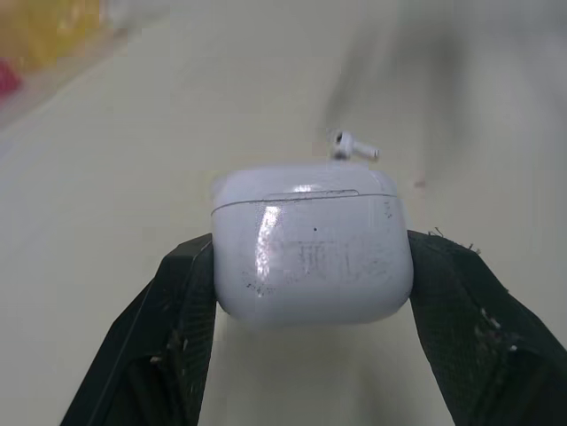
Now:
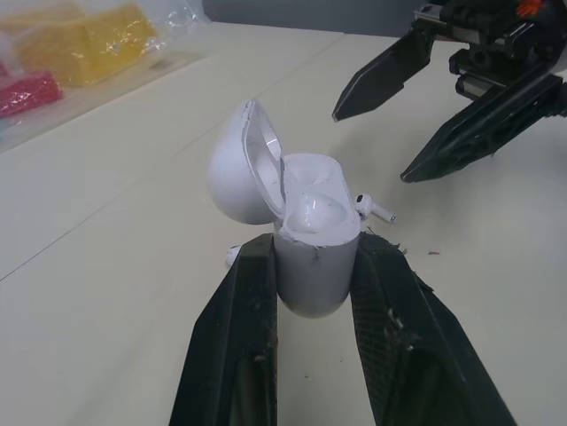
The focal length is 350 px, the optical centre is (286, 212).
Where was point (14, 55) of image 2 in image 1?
out of view
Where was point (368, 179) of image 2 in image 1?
[347, 117]
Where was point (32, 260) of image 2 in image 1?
[17, 256]
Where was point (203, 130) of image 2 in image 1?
[171, 96]
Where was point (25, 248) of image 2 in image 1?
[9, 246]
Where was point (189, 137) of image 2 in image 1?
[157, 105]
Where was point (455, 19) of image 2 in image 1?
out of view
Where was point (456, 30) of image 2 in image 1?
out of view
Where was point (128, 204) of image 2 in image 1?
[104, 185]
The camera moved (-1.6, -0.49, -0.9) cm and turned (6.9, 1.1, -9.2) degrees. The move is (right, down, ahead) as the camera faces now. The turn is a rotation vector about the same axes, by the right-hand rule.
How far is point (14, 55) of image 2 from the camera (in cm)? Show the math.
In image 1: out of view, so can't triangulate
Depth by eye ~ 41.5 cm
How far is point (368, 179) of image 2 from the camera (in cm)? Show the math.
In image 1: (347, 117)
Lens distortion: small
Without the rotation = (347, 117) rotated by (-6.9, -1.1, 9.2) degrees = (349, 171)
Shift in x = 349 - 368 = -19 px
Pixels from centre = 349 - 286 = 63 px
Depth = (focal length * move right - pixels from centre * move ahead) / shift = (350 * (-1.6) - 63 * (-0.9)) / (-19) = (-560 - (-56.7)) / (-19) = -503.3 / (-19) = 26.5 cm
